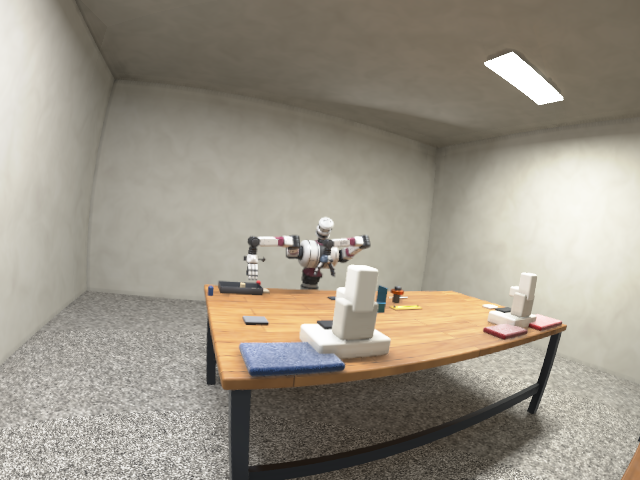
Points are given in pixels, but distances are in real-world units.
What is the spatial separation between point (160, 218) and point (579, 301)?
5.885 m

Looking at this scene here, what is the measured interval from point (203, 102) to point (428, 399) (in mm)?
4727

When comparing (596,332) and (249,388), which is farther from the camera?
(596,332)

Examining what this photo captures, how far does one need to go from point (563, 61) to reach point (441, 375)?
3343mm

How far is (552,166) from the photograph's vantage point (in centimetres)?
357.8

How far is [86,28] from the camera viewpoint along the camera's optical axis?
7.081 feet

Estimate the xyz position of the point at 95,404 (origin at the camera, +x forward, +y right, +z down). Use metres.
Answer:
(1.512, -1.486, 1.089)

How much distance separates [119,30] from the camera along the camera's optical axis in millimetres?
2375

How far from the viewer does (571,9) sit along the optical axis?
4.455ft

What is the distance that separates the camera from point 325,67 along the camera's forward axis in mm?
3339

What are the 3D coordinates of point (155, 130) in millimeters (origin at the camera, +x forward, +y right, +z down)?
(3983, -2404, -1600)

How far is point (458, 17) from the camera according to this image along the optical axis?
1980mm

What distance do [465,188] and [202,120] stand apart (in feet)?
14.956

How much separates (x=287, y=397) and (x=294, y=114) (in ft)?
13.562

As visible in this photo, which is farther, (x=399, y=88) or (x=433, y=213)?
(x=433, y=213)

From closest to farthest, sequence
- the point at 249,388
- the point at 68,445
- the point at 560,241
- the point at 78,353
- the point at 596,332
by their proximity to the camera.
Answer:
the point at 249,388
the point at 68,445
the point at 78,353
the point at 596,332
the point at 560,241

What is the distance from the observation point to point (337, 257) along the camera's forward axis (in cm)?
266.4

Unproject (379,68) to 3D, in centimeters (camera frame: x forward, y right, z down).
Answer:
(318.7, 67.9, -195.7)

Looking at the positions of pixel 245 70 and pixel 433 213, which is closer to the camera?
pixel 245 70

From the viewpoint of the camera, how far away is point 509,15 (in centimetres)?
173.9

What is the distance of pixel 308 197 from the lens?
5004 millimetres

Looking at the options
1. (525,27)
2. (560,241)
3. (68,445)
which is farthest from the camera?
(560,241)

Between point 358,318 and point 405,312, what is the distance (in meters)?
0.992
